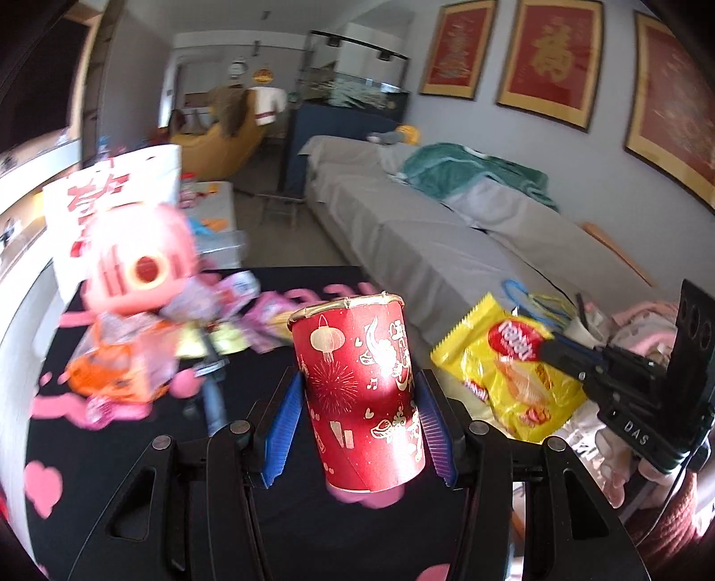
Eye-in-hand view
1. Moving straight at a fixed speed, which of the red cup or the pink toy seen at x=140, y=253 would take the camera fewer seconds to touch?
The red cup.
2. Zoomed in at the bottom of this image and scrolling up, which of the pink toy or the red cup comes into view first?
The red cup.
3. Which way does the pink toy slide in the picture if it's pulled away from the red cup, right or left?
Left.
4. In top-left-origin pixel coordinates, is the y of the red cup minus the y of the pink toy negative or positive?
Positive.
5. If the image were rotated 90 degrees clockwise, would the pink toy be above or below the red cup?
Above.
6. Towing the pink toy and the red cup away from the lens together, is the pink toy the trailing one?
No.
